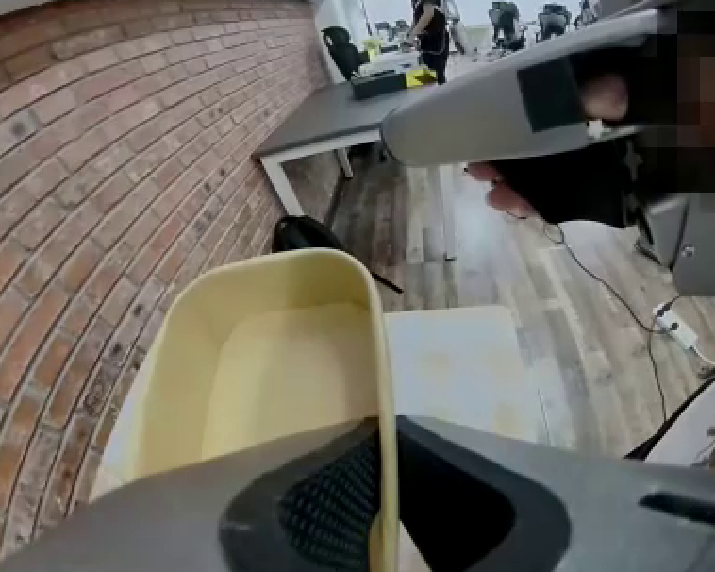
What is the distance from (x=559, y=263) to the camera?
123.7 centimetres

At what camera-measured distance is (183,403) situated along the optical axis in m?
0.143

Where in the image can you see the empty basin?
(253,365)

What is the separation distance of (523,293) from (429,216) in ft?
2.579

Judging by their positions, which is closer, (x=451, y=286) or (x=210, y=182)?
(x=210, y=182)

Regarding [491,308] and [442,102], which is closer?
[442,102]

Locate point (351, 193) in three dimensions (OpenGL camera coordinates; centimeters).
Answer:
(-4.8, 71.3, -214.0)

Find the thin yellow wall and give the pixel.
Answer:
(380, 440)

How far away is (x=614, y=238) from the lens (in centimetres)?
121.4

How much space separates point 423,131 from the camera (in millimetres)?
96

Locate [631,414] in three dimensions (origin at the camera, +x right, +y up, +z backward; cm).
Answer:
(96.8, -47.1, -72.2)

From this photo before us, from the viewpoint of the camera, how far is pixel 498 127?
79 mm

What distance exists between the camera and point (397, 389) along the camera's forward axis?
31.0 cm

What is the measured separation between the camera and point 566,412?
32.52 inches

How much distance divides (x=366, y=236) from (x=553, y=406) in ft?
4.370

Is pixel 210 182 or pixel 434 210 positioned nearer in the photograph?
pixel 210 182

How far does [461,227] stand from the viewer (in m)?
1.598

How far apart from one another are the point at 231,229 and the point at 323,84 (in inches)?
69.44

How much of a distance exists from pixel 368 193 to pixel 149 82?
1624mm
